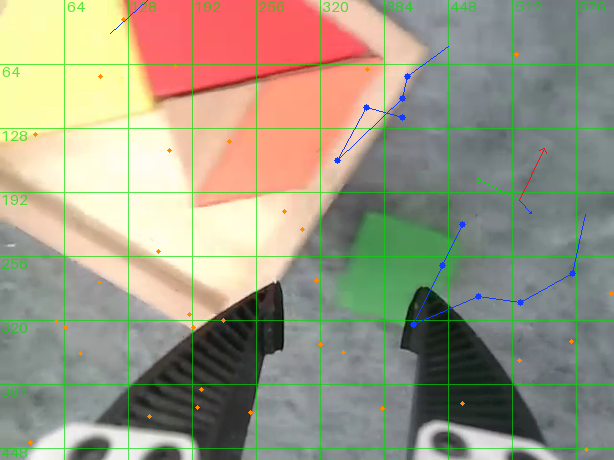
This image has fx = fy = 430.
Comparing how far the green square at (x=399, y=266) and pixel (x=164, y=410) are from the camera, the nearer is pixel (x=164, y=410).
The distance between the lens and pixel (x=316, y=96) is 13.8 cm.
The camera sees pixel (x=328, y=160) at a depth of 14.3 cm.
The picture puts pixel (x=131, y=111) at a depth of 14.0 cm.
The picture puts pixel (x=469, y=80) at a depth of 14.6 cm.
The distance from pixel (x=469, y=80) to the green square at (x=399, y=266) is 6.6 cm.
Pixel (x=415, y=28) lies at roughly 14.1 cm from the camera.
